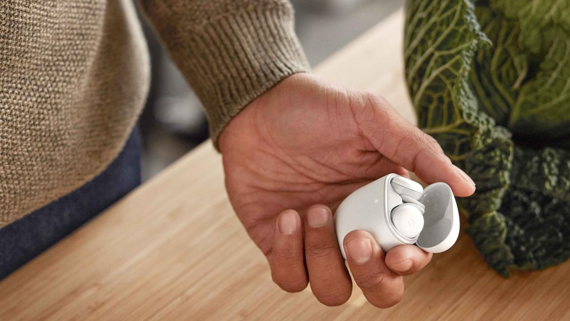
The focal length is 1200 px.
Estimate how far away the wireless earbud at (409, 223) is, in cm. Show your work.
Edges: (409, 203), (409, 239)
Real size ~ 2.1 cm
Apparent size = 239 - 203 = 36 px
Distance from the camera = focal length * real size / apparent size = 1200 * 2.1 / 36 = 70.0 cm
